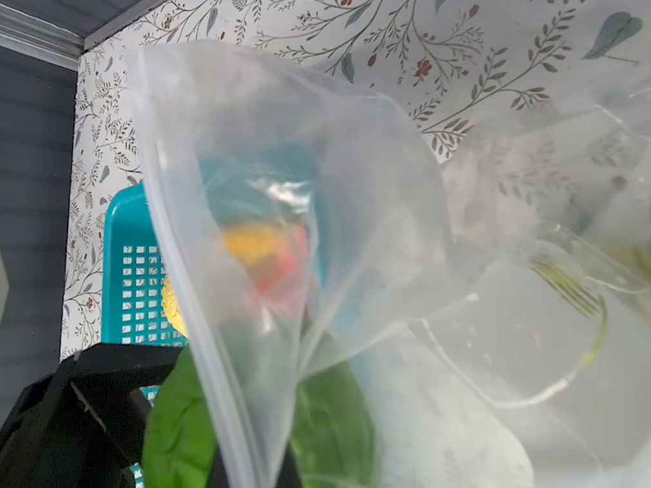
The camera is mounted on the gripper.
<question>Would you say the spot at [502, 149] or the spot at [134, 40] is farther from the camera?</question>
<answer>the spot at [134, 40]</answer>
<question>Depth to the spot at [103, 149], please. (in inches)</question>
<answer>about 24.4 inches</answer>
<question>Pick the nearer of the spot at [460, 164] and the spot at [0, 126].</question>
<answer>the spot at [460, 164]</answer>
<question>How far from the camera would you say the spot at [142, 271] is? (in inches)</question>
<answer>about 17.1 inches</answer>
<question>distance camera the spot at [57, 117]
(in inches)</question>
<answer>about 27.0 inches</answer>
